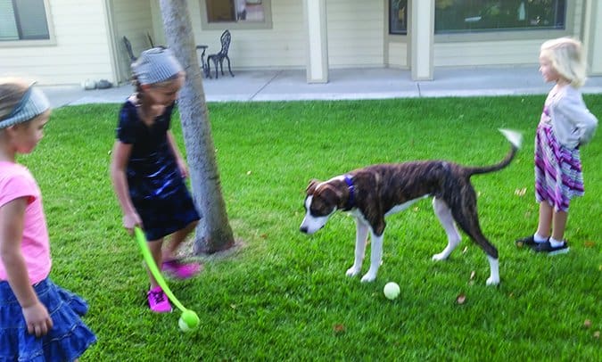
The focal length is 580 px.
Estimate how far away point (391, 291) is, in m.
3.75
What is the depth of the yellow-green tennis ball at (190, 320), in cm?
328.7
